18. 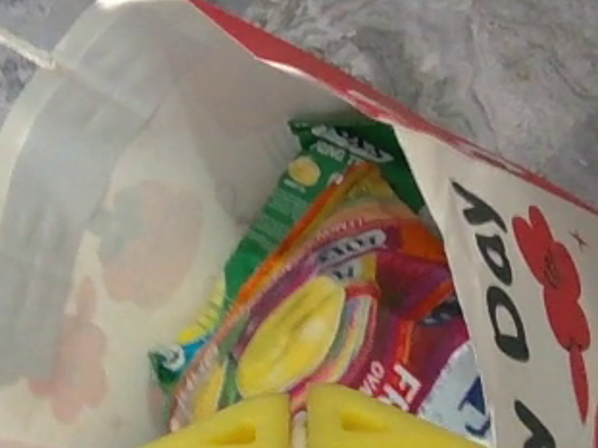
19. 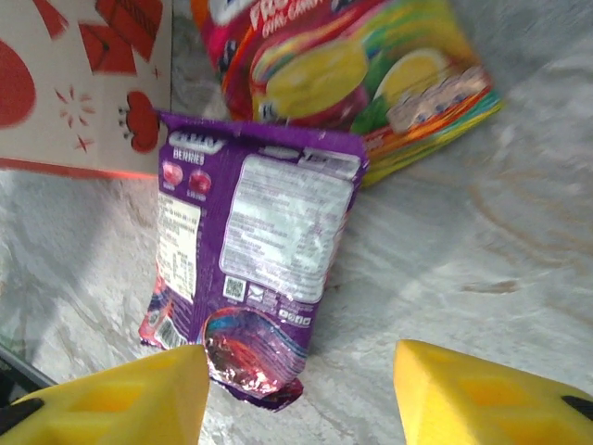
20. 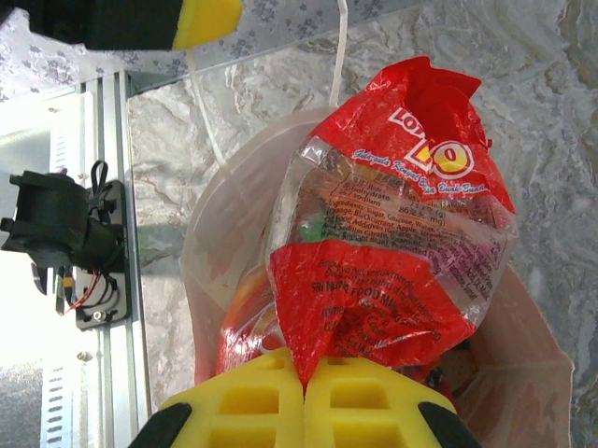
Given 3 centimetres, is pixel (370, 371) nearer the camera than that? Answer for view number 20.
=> Nope
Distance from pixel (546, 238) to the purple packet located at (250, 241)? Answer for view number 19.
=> The direct distance between the purple packet located at (250, 241) and pixel (546, 238) works out to 13.7 centimetres.
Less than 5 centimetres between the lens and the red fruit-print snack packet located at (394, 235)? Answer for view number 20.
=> Nope
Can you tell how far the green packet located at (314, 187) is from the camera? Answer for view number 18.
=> The range from the camera to the green packet located at (314, 187) is 30.8 centimetres.
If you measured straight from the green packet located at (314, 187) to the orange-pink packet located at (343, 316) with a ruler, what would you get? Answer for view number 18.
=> The vector from the green packet located at (314, 187) to the orange-pink packet located at (343, 316) has a length of 7.5 centimetres.
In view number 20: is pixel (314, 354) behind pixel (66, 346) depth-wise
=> Nope
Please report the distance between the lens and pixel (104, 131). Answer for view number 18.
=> The camera is separated from pixel (104, 131) by 28.8 centimetres.
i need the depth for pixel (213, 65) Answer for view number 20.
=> Relative to the camera, pixel (213, 65) sits at a depth of 63.9 centimetres.
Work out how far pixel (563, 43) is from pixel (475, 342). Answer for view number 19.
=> The vector from pixel (563, 43) to pixel (475, 342) has a length of 14.1 centimetres.
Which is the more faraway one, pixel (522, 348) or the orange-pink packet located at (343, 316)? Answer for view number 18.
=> Of pixel (522, 348) and the orange-pink packet located at (343, 316), the camera is farther from the orange-pink packet located at (343, 316).
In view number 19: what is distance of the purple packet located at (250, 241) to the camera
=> From the lens, the purple packet located at (250, 241) is about 18.1 centimetres away.
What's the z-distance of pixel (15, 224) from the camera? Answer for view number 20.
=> The camera sees pixel (15, 224) at a depth of 33.4 centimetres.
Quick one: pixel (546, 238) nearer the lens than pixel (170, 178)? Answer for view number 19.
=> Yep
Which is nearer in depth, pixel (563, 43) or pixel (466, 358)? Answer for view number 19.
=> Of the two, pixel (563, 43) and pixel (466, 358), the one nearest the camera is pixel (466, 358).
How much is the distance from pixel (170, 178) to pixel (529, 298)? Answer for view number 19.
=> Pixel (170, 178) and pixel (529, 298) sit about 19.8 centimetres from each other.
